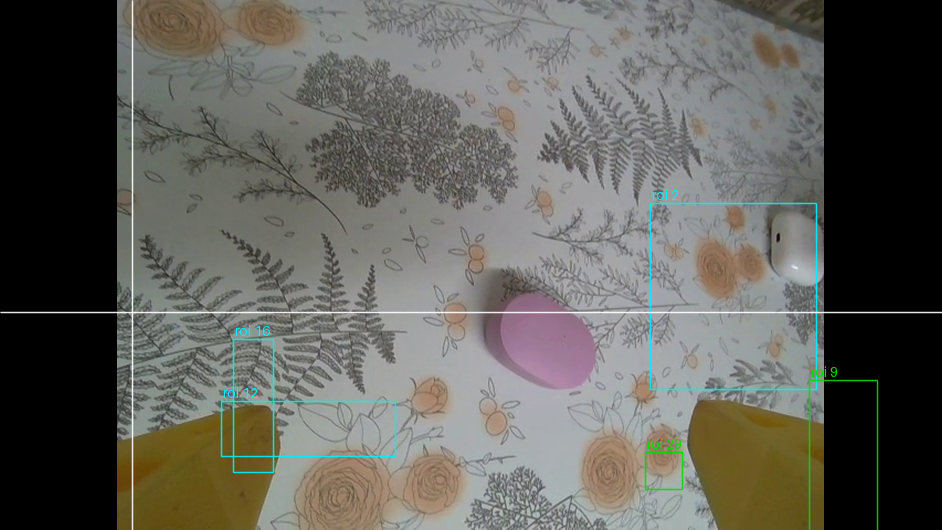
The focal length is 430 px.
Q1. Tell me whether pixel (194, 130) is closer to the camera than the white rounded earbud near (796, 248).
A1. yes

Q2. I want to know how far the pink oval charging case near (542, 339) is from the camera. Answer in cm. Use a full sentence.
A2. From the viewpoint of this photo, the pink oval charging case near (542, 339) is 21.8 centimeters away.

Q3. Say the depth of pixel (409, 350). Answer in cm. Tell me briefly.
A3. The image puts pixel (409, 350) at a depth of 21.5 centimeters.

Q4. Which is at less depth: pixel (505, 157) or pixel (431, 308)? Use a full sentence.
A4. Weighing pixel (505, 157) against pixel (431, 308) for camera distance, the nearer is pixel (431, 308).

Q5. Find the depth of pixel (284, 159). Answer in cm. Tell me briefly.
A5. The image puts pixel (284, 159) at a depth of 21.3 centimeters.

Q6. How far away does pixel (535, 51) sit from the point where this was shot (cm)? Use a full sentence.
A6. The estimated depth of pixel (535, 51) from the camera is 30.0 centimeters.

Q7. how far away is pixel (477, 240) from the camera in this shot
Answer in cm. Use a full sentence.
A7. Seen from the camera, pixel (477, 240) lies at a depth of 24.6 centimeters.

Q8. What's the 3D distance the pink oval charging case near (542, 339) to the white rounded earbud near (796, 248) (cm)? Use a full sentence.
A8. The distance separating the pink oval charging case near (542, 339) and the white rounded earbud near (796, 248) is roughly 25.4 centimeters.

